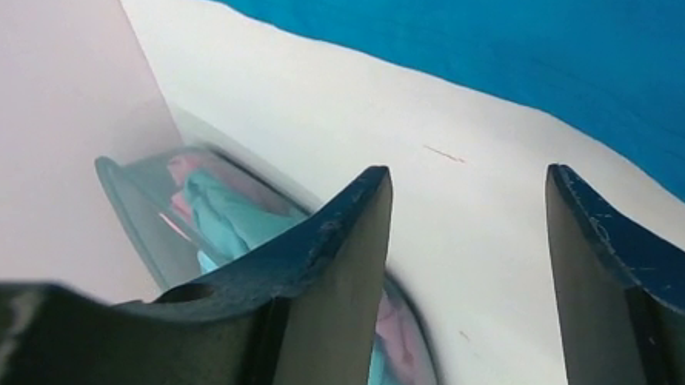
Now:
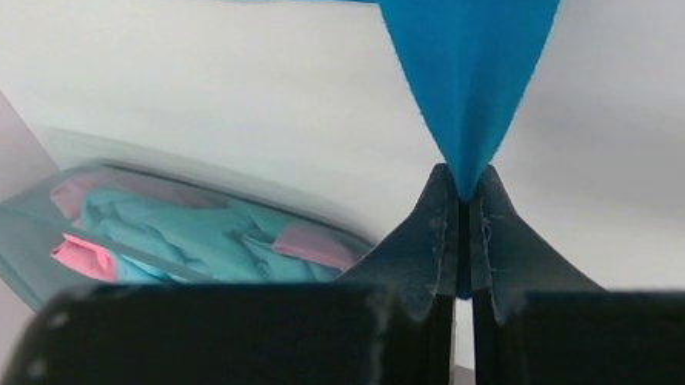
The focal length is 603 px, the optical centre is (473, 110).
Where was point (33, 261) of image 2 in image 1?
[145, 214]
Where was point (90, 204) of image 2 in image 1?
[191, 181]
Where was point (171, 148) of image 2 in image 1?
[259, 152]
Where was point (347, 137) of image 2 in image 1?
hidden
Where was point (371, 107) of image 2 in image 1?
[402, 169]
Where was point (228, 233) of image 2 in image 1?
hidden
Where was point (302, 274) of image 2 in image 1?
hidden
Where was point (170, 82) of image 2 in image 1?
[261, 100]
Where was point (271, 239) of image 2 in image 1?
hidden
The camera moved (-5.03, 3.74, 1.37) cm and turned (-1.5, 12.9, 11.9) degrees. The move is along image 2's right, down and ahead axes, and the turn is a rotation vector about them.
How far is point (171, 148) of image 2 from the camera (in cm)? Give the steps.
Match in image 1: (259, 152)
Lens distortion: small
Corrected for the turn = (259, 152) rotated by (1.5, -12.9, -11.9) degrees = (105, 203)
Parallax in x = 105 - 171 = -66 px
Pixels from centre = 105 - 473 = -368 px
Depth = (focal length * move right - pixels from centre * move ahead) / parallax = (603 * (-5.03) - (-368) * 1.37) / (-66) = (-3033.09 - (-504.16)) / (-66) = -2528.93 / (-66) = 38.3 cm
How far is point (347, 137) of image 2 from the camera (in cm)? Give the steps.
Match in image 1: hidden, so can't triangulate
Estimated depth ~ 30.2 cm
